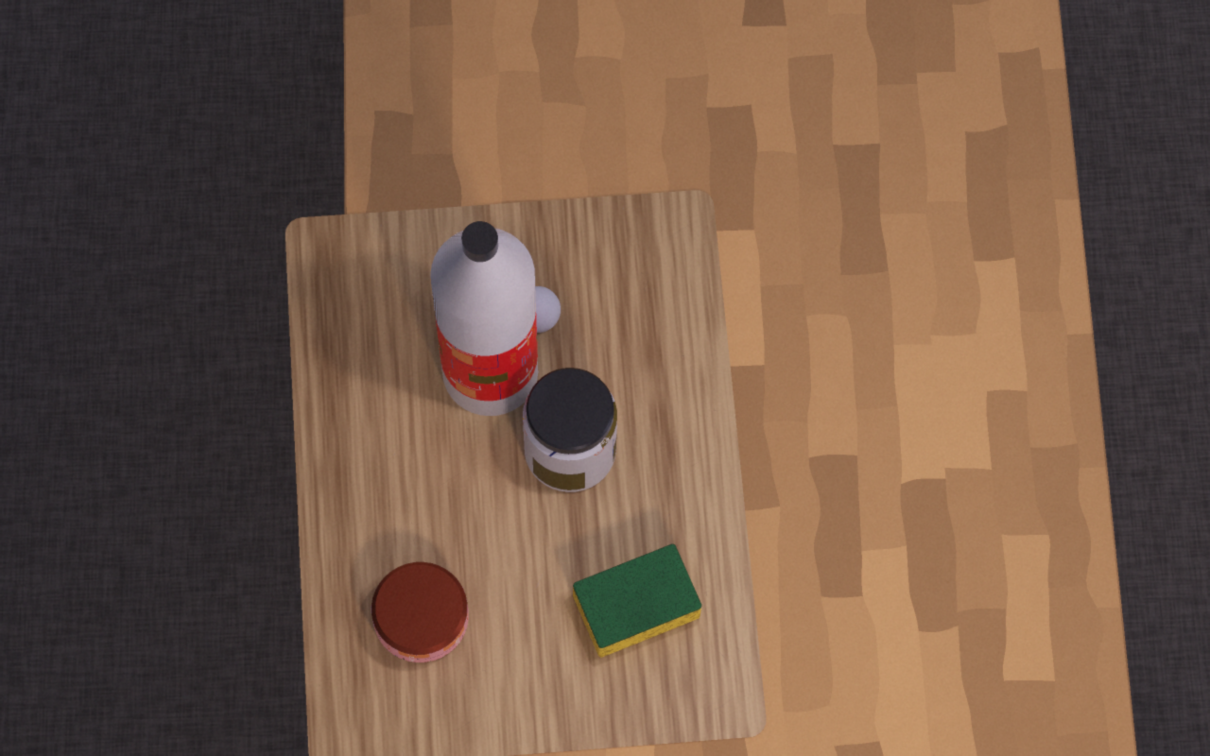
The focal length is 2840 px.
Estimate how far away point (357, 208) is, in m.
2.674
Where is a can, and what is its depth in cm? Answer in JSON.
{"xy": [420, 611], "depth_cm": 250.0}
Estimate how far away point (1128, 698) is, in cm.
251.6
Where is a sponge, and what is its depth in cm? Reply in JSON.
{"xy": [636, 600], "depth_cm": 250.3}
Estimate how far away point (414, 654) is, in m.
2.490
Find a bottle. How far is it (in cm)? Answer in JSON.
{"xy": [486, 318], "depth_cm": 238.0}
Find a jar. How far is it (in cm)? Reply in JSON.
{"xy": [570, 429], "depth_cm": 247.6}
